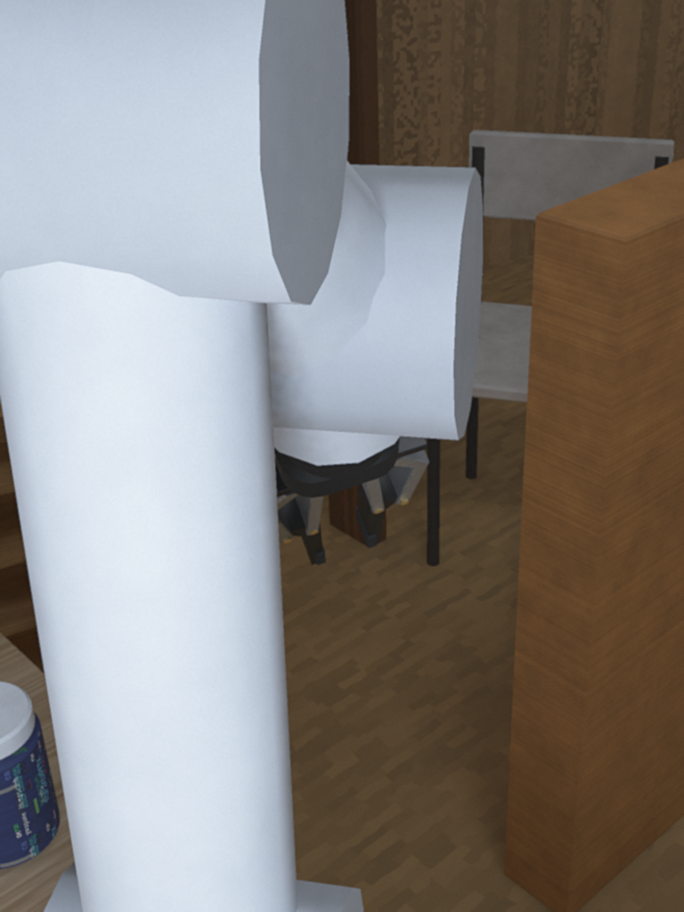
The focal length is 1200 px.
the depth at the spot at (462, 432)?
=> 47.8 cm
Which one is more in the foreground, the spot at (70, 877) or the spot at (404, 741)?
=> The spot at (70, 877)
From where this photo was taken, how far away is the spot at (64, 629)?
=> 36.6 cm
